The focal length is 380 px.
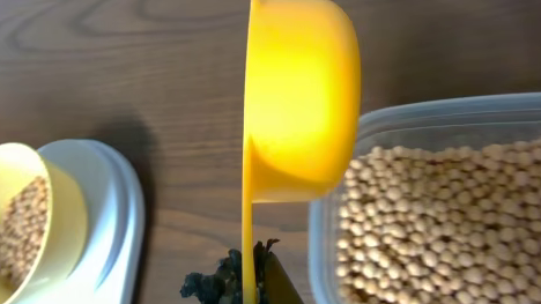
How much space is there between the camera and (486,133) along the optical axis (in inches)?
7.25

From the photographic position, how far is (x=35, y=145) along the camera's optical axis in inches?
14.74

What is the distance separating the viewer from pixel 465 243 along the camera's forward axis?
184 millimetres

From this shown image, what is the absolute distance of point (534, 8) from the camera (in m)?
0.252

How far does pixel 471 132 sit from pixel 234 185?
0.525 ft

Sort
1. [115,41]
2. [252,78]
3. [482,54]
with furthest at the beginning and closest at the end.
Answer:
[115,41] → [482,54] → [252,78]

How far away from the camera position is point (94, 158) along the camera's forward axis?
0.287 metres

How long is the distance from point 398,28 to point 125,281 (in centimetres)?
27.1

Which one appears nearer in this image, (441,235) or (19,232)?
(441,235)

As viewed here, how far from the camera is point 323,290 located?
0.171m

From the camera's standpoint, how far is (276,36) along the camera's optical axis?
10.1 centimetres

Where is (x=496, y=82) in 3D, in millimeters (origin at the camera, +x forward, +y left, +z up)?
(246, -140, 43)

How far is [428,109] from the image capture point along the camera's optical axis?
0.180 metres

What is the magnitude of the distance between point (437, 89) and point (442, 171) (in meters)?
0.084

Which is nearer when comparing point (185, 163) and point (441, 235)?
point (441, 235)

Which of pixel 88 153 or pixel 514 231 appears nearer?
pixel 514 231

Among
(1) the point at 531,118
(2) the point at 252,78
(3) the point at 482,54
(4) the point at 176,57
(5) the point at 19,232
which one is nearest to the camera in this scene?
(2) the point at 252,78

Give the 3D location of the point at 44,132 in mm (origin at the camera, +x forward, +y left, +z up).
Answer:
(375, 239, 21)

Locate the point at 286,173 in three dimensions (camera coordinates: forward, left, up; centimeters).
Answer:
(10.2, -0.4, -0.6)

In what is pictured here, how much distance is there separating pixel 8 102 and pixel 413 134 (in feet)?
1.451

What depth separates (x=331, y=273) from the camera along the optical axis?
0.579 ft

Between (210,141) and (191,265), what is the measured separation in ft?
0.319

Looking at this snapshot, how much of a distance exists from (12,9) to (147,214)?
0.387 metres
